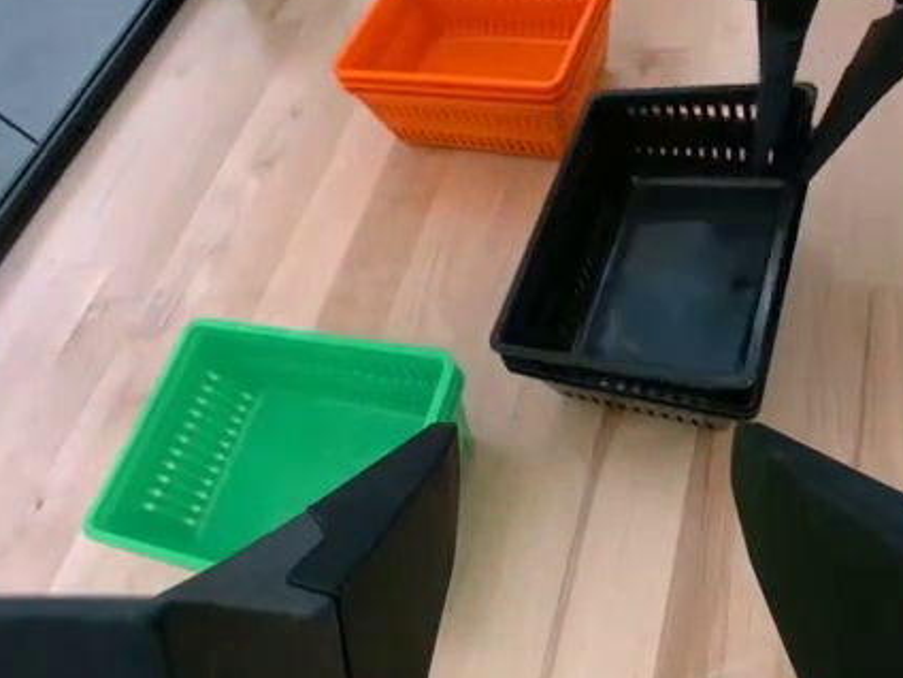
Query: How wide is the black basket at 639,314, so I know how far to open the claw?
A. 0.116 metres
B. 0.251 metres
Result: A. 0.116 metres
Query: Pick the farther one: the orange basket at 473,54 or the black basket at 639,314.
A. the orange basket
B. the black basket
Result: A. the orange basket
